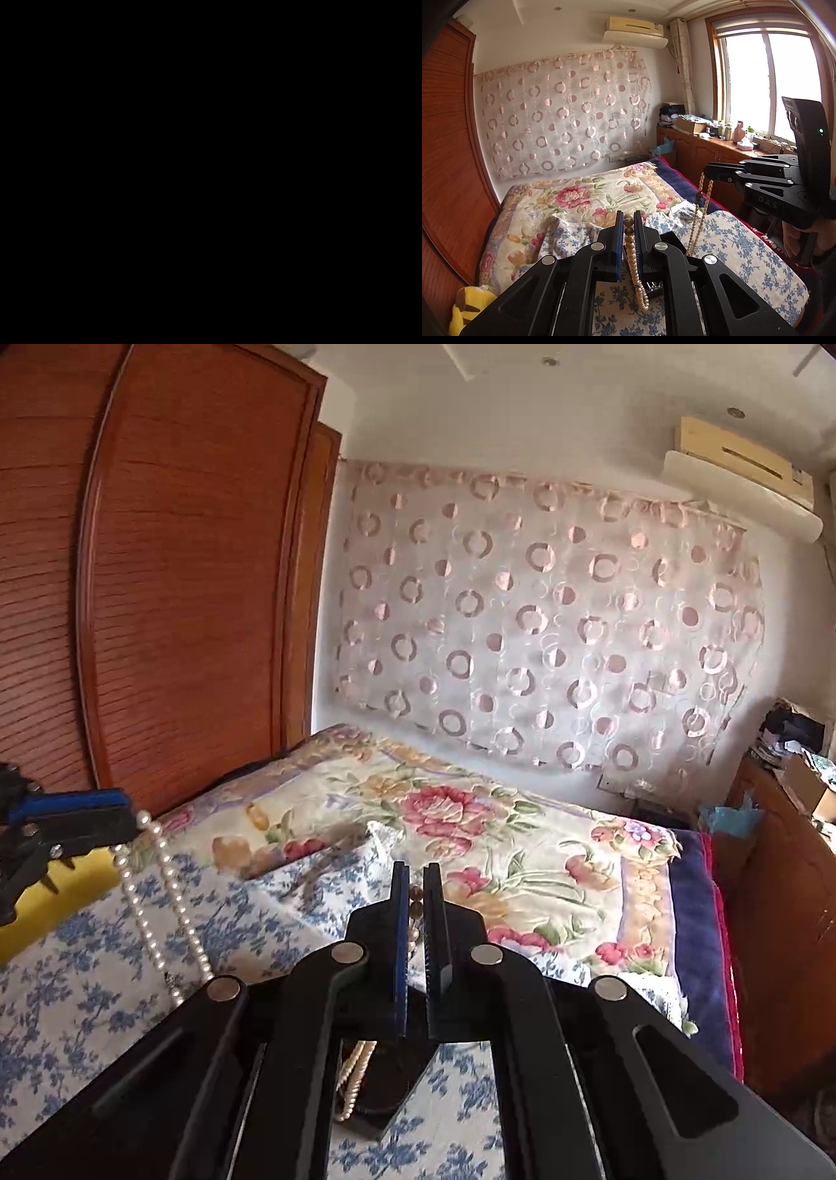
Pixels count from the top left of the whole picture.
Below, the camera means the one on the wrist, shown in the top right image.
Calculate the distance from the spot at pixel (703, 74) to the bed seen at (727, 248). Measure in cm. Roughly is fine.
Just about 212 centimetres.
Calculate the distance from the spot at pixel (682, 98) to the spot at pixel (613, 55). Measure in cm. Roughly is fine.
Just about 116 centimetres.
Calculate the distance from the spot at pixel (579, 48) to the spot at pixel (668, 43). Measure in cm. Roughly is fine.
Just about 134 centimetres.
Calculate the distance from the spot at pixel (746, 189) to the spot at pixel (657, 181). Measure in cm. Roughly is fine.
Just about 115 centimetres.
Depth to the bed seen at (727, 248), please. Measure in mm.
Looks like 341 millimetres.
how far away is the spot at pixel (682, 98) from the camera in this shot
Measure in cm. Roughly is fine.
Approximately 205 centimetres.
